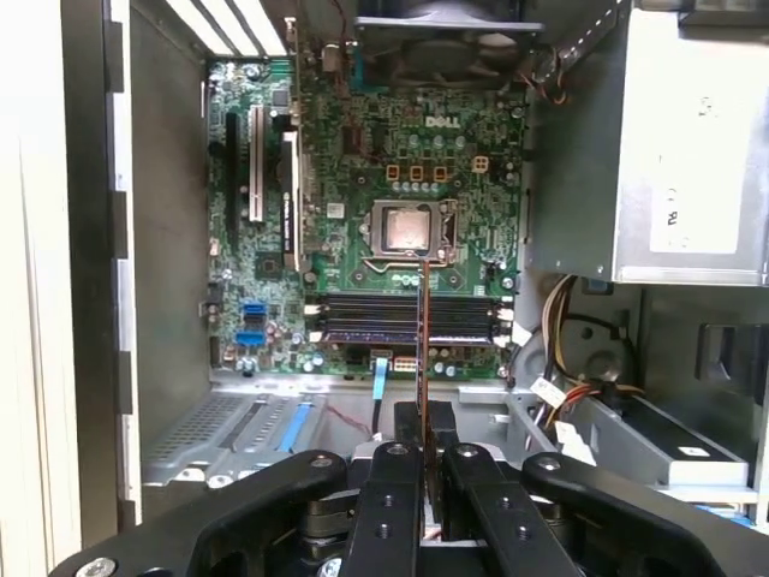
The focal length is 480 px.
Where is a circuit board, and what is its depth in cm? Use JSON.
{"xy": [410, 180], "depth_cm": 37.2}
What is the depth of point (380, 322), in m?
0.377
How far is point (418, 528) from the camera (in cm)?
8.5
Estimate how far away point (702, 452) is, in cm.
25.6
